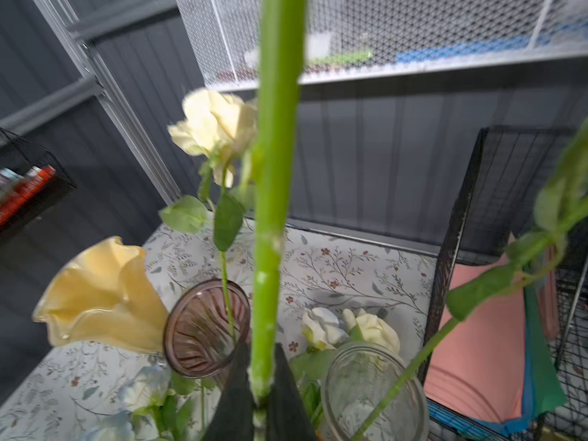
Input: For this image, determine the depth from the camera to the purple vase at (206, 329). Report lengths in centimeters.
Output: 28.0 cm.
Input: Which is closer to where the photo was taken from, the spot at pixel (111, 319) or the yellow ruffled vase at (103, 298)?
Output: The spot at pixel (111, 319).
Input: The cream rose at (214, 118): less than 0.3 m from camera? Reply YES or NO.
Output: YES.
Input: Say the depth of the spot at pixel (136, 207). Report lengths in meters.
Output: 0.683 m.
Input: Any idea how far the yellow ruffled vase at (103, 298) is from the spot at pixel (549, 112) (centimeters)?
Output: 62.0 cm.
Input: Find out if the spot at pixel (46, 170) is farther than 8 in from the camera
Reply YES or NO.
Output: YES.
